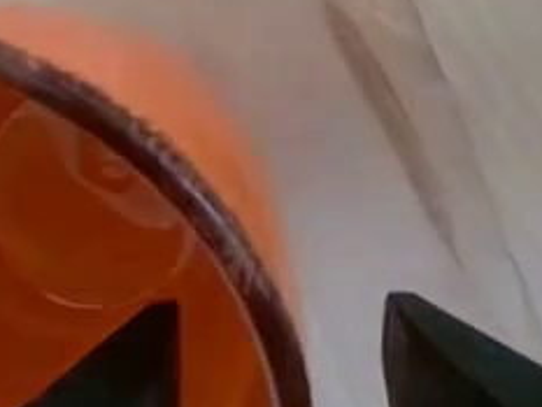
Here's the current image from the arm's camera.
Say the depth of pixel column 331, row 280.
18.0 cm
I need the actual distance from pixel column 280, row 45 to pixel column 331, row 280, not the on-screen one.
5.6 cm
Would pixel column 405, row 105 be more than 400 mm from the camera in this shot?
nope
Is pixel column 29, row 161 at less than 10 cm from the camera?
nope
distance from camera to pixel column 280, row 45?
16.5 cm
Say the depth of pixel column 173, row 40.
16.5 cm
